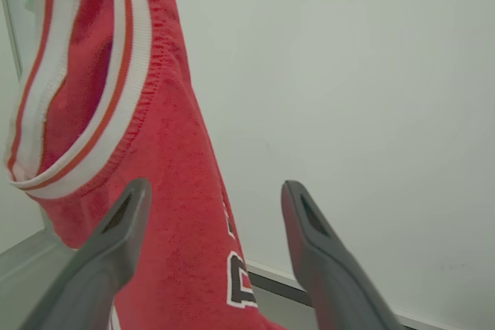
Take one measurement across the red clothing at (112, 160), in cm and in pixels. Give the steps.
Real span ≈ 9.1 cm
Opposite edges: (26, 191), (205, 128)
Apparent span = √((205 − 26)² + (191 − 128)²) = 190 px
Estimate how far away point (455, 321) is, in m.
0.611
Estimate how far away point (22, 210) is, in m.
0.844
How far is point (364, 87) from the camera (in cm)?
55.1
